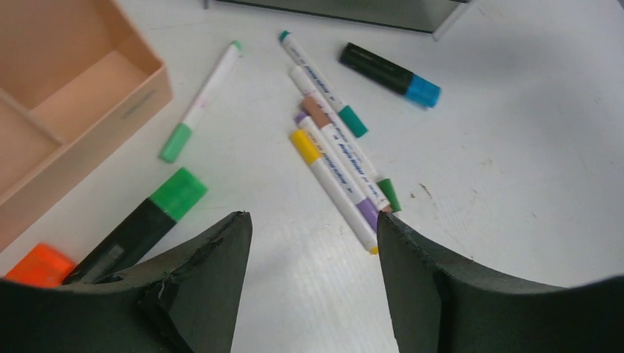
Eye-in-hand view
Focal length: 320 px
Which horizontal direction in the camera image points from the orange-capped highlighter at x=42, y=270 toward the blue-capped marker at x=395, y=77: right or left?
Right.
To move the view from the blue-capped marker at x=395, y=77 over to the orange-capped highlighter at x=42, y=270, should the camera pan right or left?
Left.
With view-space z negative in front of the camera, would the orange-capped highlighter at x=42, y=270 or the blue-capped marker at x=395, y=77 have a z of greater magnitude? Answer the blue-capped marker at x=395, y=77 or the orange-capped highlighter at x=42, y=270.
The blue-capped marker.
